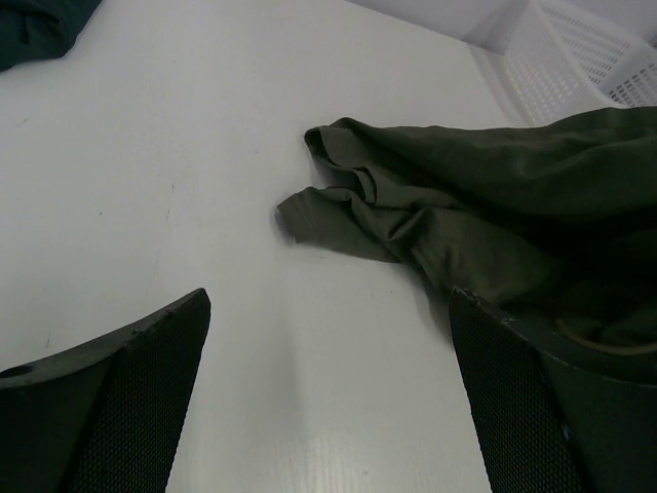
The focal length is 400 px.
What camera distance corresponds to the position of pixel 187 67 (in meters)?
0.399

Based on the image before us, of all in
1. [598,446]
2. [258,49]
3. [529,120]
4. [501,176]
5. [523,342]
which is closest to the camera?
[598,446]

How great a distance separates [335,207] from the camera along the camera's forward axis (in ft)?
1.154

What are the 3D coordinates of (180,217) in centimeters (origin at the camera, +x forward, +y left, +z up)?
(31.5, 11.3, 2.4)

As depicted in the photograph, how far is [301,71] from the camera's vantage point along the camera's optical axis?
46.8 cm

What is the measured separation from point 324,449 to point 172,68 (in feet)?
1.192

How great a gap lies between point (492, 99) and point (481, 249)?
367 mm

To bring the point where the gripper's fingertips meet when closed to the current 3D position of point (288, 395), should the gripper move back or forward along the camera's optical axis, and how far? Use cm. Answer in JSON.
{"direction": "forward", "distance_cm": 12.9}

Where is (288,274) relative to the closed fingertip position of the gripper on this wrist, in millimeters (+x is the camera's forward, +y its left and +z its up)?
(177, 28, -3)

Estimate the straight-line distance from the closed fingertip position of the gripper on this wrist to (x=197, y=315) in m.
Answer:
0.044

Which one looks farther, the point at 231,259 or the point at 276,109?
the point at 276,109

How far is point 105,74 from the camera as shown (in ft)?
1.171

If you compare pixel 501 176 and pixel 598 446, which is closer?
pixel 598 446

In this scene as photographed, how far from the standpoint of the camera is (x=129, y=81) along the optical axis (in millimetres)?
363

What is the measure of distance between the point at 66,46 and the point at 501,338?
0.404 m

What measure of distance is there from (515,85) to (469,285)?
0.486 meters

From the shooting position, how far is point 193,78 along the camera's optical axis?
15.58 inches

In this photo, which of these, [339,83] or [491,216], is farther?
[339,83]

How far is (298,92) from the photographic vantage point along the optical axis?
44.6 cm

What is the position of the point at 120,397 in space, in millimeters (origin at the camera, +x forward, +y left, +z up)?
(90, 46, -33)

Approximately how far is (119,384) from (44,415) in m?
0.023

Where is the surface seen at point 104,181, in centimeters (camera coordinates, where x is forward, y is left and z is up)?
(30.6, 16.8, 5.1)

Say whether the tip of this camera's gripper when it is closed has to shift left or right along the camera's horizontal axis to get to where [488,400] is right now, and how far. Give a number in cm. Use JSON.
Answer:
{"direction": "right", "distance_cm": 4.8}

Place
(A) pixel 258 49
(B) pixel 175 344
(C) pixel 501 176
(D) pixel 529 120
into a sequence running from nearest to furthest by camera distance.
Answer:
(B) pixel 175 344 → (C) pixel 501 176 → (A) pixel 258 49 → (D) pixel 529 120

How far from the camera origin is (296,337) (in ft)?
0.990

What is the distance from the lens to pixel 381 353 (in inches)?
12.70

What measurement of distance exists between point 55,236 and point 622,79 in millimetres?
987
